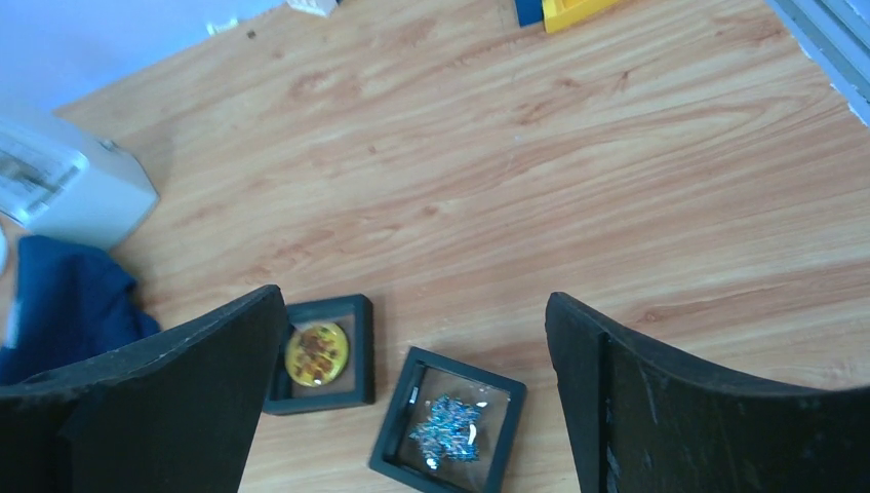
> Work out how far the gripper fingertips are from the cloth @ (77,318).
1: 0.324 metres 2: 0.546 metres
1
